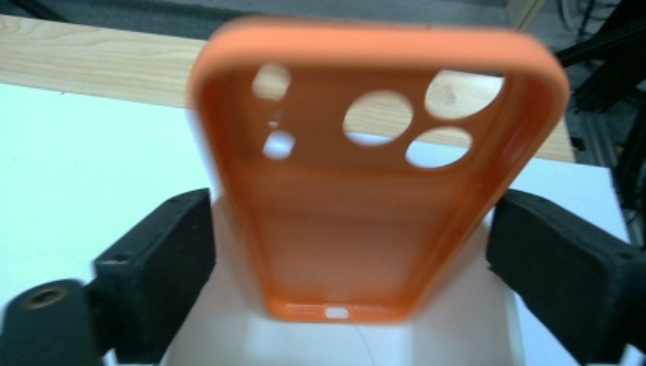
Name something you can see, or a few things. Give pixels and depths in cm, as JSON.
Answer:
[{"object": "white box", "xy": [343, 336], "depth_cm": 17.3}]

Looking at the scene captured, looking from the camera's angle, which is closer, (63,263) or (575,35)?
(63,263)

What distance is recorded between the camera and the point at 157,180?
21.7 centimetres

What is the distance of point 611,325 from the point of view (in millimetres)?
62

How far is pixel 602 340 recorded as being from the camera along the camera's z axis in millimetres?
63

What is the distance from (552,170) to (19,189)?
35.5 cm

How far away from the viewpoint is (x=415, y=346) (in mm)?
169

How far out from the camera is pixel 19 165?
0.22 metres

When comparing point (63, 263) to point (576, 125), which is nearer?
point (63, 263)

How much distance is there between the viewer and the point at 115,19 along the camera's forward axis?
4.036ft

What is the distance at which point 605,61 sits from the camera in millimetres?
962

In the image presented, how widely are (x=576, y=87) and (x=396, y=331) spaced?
1320 mm

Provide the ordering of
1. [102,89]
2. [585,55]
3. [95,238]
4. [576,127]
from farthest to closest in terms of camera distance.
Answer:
[576,127]
[585,55]
[102,89]
[95,238]

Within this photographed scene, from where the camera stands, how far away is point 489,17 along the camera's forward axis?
1273 mm

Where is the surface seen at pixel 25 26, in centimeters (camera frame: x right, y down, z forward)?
(-28.0, -14.7, 31.0)

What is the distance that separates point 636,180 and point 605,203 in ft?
3.09

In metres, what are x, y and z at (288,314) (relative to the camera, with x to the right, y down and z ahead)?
(-0.018, 0.069, 0.173)

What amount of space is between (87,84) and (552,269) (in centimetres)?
34.3
